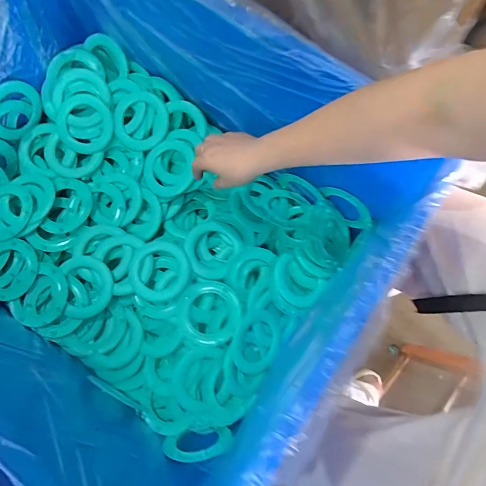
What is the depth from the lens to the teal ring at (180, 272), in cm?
64.5
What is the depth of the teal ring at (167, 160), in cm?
68.3
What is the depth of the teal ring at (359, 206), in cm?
64.8
